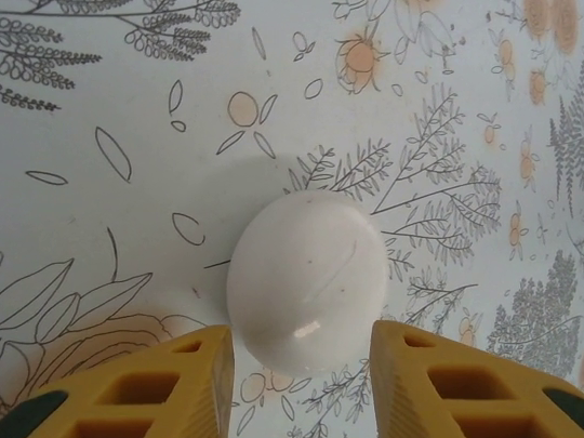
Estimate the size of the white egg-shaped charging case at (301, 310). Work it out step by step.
True span ~ 4.8 cm
Endpoints: (289, 377), (323, 190)
Span in the image = sqrt((323 - 289)**2 + (377 - 190)**2) = 190 px
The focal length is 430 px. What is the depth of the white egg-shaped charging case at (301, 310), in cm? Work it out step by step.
Distance = focal length * true span / span in the image = 430 * 4.8 / 190 = 10.9 cm
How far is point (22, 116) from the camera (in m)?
0.081
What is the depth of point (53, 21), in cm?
8.4
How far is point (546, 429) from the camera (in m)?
0.054
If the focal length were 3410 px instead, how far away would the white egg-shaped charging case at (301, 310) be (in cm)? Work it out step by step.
Distance = focal length * true span / span in the image = 3410 * 4.8 / 190 = 86.1 cm
